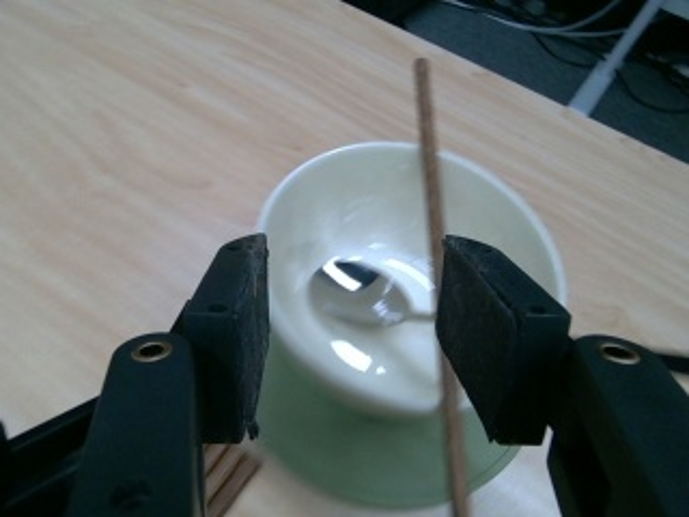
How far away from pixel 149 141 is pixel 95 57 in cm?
9.8

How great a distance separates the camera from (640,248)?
0.30 m

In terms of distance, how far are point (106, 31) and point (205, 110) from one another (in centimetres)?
11.8

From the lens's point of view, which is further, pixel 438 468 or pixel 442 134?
pixel 442 134

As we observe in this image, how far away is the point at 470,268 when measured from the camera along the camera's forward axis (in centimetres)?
9.1

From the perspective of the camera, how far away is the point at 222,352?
7.2 cm

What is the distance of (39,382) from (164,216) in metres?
0.10

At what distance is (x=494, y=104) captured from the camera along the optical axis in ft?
1.19

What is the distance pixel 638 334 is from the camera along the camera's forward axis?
26.4cm

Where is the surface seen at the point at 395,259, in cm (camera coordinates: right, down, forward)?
(2.6, 0.1, 24.4)

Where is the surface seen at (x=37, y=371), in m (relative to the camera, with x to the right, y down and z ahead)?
(-0.139, 0.051, 0.202)

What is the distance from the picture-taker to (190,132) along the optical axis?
29.7cm

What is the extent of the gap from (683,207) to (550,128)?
102 millimetres

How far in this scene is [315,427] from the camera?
204mm

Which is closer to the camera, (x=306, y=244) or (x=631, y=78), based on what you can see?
(x=306, y=244)

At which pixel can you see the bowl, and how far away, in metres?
[463,205], 0.222 metres

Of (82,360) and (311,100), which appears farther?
(311,100)

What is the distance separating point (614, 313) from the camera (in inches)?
10.61
